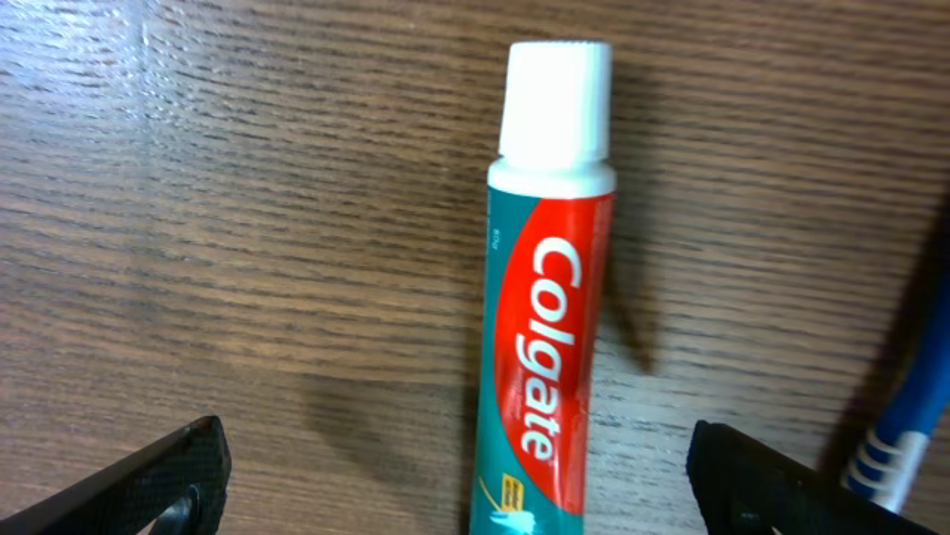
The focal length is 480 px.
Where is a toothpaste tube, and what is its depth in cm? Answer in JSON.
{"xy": [552, 180], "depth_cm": 7.6}
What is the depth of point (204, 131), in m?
0.09
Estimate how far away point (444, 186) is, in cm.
9.7
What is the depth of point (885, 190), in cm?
9.6
